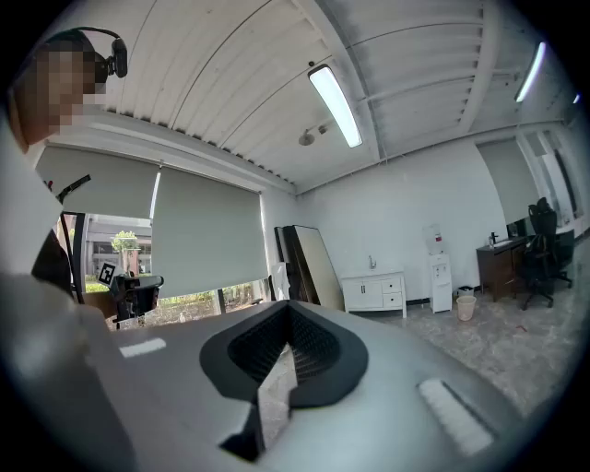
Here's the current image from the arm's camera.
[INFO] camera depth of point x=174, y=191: 151cm
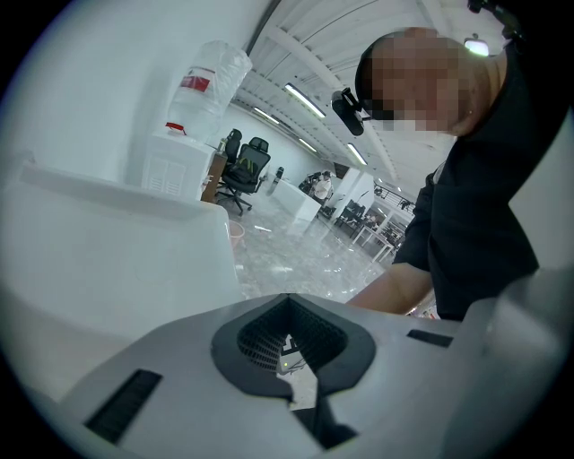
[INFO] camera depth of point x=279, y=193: 428cm
